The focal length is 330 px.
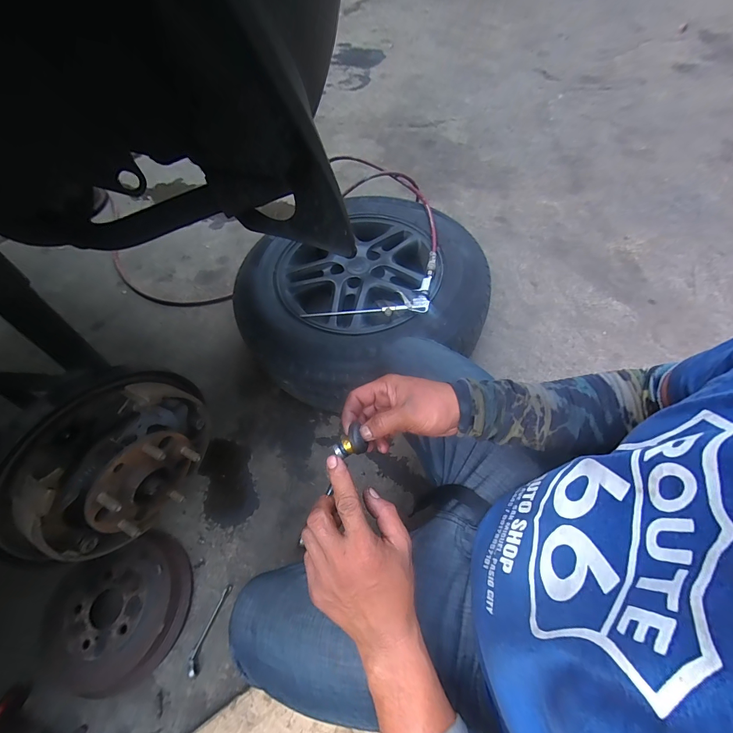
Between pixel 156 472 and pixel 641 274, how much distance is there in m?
1.43

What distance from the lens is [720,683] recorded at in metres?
0.12

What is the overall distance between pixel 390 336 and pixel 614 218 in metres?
1.09

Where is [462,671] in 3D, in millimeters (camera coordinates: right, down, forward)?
(104, 333, 361)

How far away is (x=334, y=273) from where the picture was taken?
34.84 inches

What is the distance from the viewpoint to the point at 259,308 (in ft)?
2.67

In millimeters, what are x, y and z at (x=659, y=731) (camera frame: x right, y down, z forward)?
(121, 151, 137)

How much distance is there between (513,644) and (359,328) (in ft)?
2.07

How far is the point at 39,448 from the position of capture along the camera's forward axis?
36.6cm

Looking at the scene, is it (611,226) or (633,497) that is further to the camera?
(611,226)

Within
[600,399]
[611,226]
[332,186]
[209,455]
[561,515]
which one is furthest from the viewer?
[611,226]

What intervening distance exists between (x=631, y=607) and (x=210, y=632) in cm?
78.4

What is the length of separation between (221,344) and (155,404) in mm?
677

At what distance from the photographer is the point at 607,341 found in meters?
0.96

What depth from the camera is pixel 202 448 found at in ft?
1.77

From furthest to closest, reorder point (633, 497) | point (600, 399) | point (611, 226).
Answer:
point (611, 226)
point (600, 399)
point (633, 497)

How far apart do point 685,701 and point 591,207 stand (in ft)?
5.10

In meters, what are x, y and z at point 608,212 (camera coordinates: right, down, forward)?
(0.912, -0.581, 1.246)

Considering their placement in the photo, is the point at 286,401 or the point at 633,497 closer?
the point at 633,497

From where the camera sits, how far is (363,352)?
2.395ft

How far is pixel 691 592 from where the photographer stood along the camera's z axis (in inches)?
5.87

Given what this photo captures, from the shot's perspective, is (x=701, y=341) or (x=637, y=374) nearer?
(x=637, y=374)

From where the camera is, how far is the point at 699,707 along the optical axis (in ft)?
0.42
